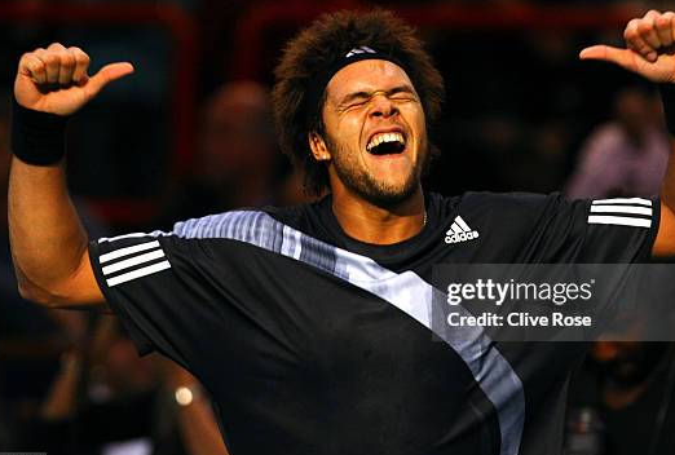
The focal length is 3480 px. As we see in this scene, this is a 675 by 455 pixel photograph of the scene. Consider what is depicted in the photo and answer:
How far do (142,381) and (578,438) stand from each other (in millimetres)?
3231

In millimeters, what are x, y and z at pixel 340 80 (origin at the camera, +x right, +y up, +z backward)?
(9, 393, -9335)

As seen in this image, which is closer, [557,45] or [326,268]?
[326,268]

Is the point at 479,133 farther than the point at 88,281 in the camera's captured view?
Yes

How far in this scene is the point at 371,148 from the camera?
905 cm

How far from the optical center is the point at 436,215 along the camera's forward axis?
919cm

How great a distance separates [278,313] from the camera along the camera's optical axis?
343 inches

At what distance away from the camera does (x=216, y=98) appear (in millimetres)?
15408

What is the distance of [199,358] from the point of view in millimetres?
8801

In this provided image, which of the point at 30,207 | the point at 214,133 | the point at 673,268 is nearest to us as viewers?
the point at 30,207

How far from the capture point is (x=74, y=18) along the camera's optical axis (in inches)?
641

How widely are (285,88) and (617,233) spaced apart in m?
1.33

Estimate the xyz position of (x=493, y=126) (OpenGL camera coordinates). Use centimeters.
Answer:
(72, 47, -1604)

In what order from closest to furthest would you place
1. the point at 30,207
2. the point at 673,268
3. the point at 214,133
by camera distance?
the point at 30,207 → the point at 673,268 → the point at 214,133

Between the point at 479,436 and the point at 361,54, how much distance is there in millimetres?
1297

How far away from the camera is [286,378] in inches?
339

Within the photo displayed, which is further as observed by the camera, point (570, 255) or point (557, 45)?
point (557, 45)

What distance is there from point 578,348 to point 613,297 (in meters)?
0.17

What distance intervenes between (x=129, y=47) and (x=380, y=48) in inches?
271

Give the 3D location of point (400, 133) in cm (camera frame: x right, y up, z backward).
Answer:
(16, 24, -901)

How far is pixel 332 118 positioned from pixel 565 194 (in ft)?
20.0

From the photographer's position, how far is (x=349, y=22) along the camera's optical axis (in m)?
9.61

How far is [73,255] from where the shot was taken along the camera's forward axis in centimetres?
872
